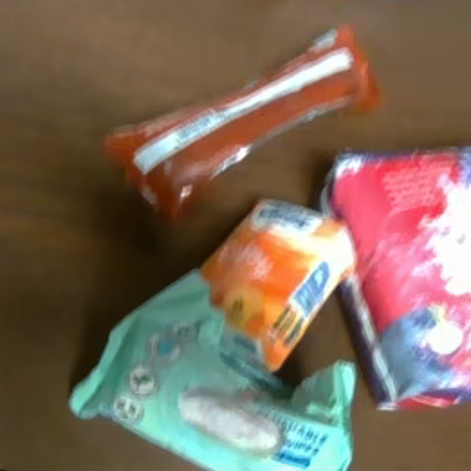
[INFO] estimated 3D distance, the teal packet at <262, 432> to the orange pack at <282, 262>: 2.9 inches
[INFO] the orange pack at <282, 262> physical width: 2.0 inches
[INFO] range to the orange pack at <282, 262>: 10.2 inches
